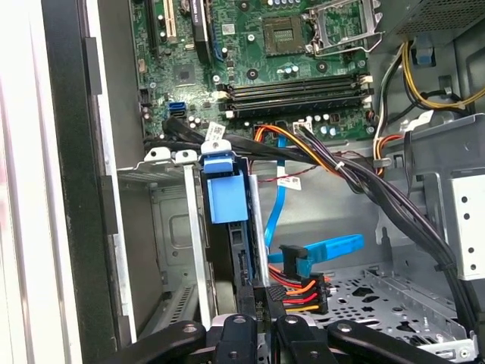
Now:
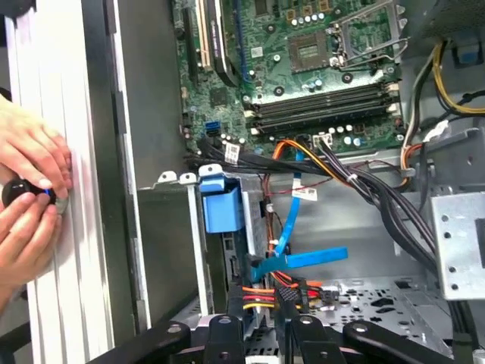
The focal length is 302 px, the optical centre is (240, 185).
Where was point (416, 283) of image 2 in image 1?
[382, 270]
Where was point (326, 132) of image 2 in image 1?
[305, 120]
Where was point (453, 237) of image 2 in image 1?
[471, 218]
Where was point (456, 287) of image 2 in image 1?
[474, 267]
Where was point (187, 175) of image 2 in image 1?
[185, 152]
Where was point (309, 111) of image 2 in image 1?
[286, 97]
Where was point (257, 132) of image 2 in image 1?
[232, 115]
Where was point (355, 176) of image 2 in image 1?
[342, 164]
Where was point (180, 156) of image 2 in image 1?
[139, 139]
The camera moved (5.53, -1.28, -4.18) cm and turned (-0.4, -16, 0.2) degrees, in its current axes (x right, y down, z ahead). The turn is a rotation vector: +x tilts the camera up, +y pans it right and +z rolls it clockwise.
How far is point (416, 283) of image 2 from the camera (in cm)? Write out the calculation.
In image 1: (382, 270)
Lens distortion: small
Without the rotation = (382, 270) rotated by (0.4, 16, -0.2) degrees = (504, 284)
Disparity in x = 504 - 416 = 88 px
Pixels from centre = 504 - 240 = 264 px
Depth = (focal length · move right - pixels from centre · move ahead) / disparity = (302 · 5.53 - 264 · (-4.18)) / 88 = (1670.06 - (-1103.52)) / 88 = 2773.58 / 88 = 31.5 cm
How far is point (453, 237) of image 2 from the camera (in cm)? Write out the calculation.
In image 1: (471, 218)
Lens distortion: small
Without the rotation = (471, 218) rotated by (0.4, 16, -0.2) degrees = (647, 225)
Disparity in x = 647 - 453 = 194 px
Pixels from centre = 647 - 240 = 407 px
Depth = (focal length · move right - pixels from centre · move ahead) / disparity = (302 · 5.53 - 407 · (-4.18)) / 194 = (1670.06 - (-1701.26)) / 194 = 3371.32 / 194 = 17.4 cm
